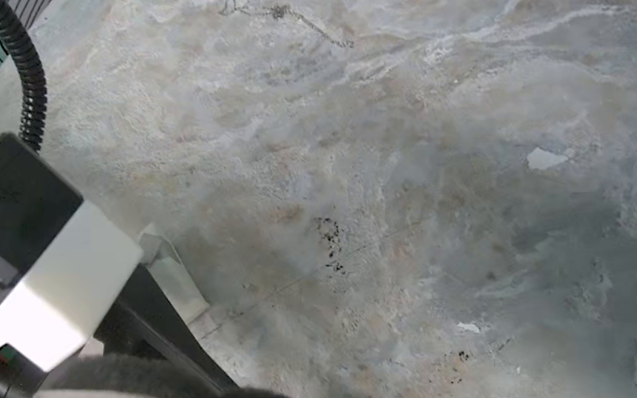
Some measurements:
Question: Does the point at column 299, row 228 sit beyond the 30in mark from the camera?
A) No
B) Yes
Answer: A

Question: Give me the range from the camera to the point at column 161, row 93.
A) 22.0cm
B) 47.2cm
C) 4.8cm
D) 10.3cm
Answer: B

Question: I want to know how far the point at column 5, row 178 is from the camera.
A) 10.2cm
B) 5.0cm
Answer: A

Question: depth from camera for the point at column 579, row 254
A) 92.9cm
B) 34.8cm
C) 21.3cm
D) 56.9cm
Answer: B

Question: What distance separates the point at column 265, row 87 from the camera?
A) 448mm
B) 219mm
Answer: A

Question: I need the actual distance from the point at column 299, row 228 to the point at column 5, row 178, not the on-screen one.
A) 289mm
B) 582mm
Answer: A

